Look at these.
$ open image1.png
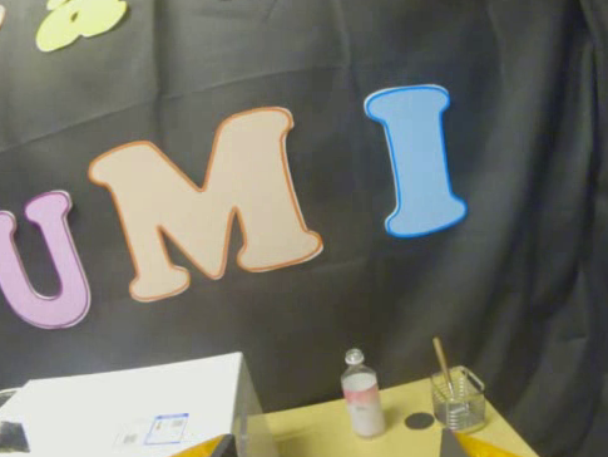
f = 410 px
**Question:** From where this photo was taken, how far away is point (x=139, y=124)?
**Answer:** Roughly 643 millimetres

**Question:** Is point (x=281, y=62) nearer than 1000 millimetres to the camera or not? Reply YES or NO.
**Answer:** YES

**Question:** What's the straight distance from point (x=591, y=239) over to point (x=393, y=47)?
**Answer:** Roughly 620 millimetres

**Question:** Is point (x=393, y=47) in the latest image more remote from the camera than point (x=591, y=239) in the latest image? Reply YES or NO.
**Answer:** NO

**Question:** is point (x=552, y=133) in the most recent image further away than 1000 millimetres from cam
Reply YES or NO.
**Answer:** NO

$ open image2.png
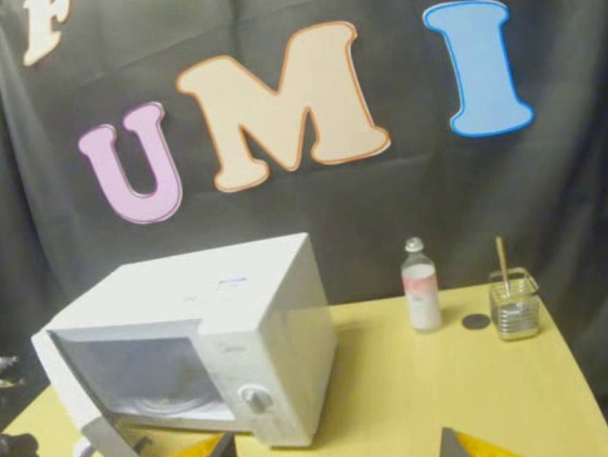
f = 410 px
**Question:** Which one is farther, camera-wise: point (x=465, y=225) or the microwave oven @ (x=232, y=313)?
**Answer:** Point (x=465, y=225)

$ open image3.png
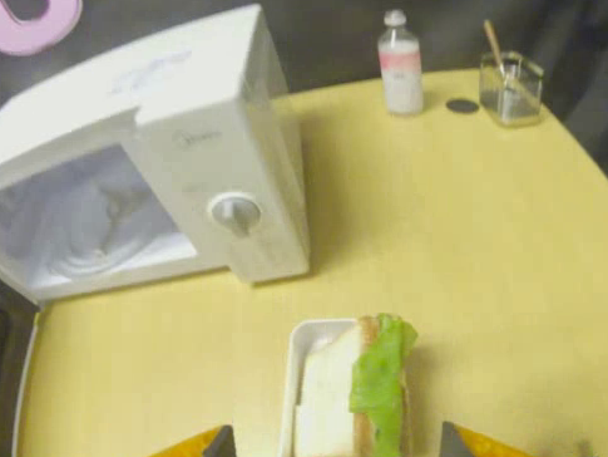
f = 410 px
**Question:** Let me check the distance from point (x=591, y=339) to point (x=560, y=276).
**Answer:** Roughly 86 millimetres

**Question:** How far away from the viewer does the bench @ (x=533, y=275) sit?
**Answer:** Roughly 376 millimetres

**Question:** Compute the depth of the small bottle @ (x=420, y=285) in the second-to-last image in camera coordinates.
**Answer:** Roughly 679 millimetres

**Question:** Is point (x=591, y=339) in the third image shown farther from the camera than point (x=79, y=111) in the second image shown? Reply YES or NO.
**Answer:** NO

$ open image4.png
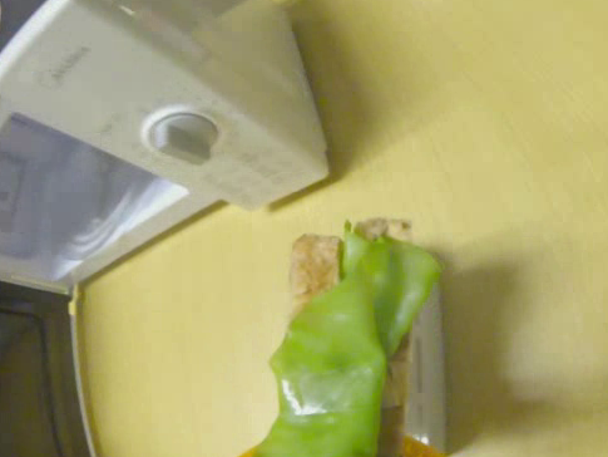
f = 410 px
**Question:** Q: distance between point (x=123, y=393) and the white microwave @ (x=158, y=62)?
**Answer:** Roughly 396 millimetres

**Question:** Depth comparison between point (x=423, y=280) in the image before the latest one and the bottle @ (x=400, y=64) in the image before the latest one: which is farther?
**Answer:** The bottle @ (x=400, y=64) in the image before the latest one

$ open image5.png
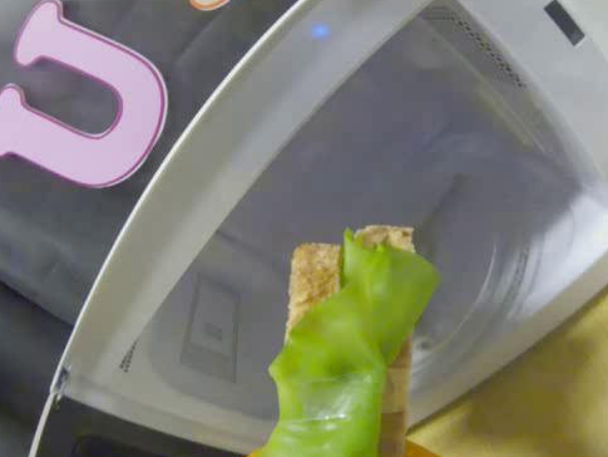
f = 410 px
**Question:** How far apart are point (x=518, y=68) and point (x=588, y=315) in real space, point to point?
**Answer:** Roughly 196 millimetres

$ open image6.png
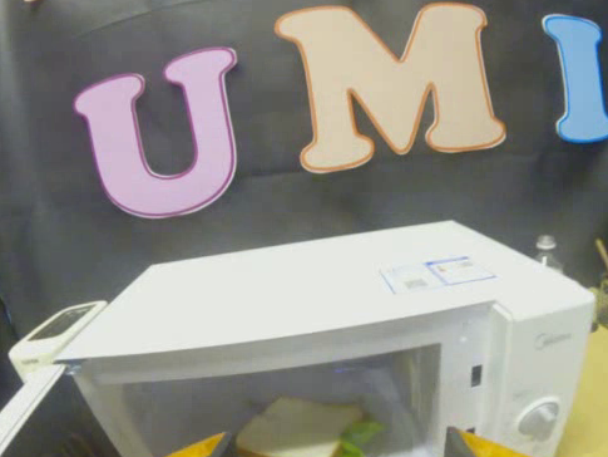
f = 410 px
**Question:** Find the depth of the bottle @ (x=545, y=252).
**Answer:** Roughly 567 millimetres

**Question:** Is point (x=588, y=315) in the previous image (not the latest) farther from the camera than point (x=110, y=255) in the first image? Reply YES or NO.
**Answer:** NO

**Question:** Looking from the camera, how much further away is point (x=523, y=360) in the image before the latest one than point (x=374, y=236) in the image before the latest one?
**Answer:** Roughly 99 millimetres

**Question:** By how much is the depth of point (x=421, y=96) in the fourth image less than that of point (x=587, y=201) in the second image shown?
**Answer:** 342 millimetres

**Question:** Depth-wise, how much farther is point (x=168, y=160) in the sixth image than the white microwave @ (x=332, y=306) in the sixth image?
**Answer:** Roughly 346 millimetres

